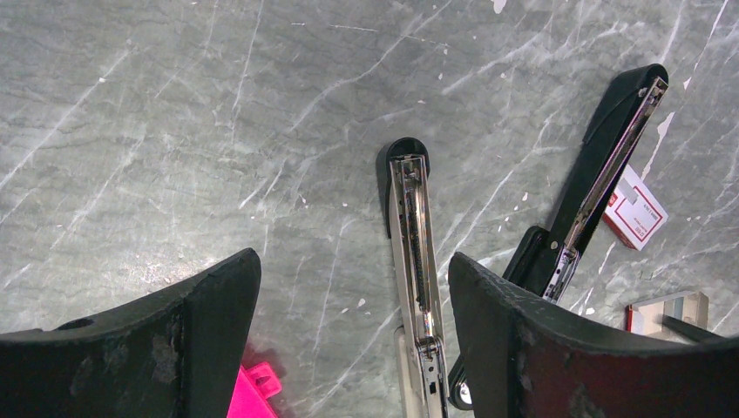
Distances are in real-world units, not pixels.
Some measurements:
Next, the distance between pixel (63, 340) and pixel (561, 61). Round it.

12in

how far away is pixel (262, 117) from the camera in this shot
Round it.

9in

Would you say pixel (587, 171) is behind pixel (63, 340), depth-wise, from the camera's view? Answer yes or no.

yes

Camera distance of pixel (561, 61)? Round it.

10in

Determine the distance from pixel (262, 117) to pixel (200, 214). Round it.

3in

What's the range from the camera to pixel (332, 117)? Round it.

9in

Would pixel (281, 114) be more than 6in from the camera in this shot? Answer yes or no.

yes

